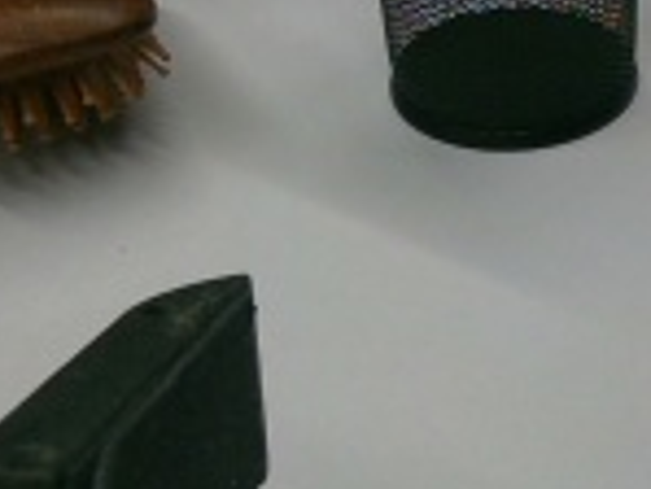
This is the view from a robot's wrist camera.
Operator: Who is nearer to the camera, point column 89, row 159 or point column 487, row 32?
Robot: point column 487, row 32
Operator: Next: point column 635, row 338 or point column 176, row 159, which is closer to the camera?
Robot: point column 635, row 338
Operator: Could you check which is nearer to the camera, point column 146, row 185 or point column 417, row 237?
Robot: point column 417, row 237
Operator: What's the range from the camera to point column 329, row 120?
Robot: 31.9 centimetres
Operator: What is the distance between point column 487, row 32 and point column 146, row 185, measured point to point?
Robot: 11.4 centimetres
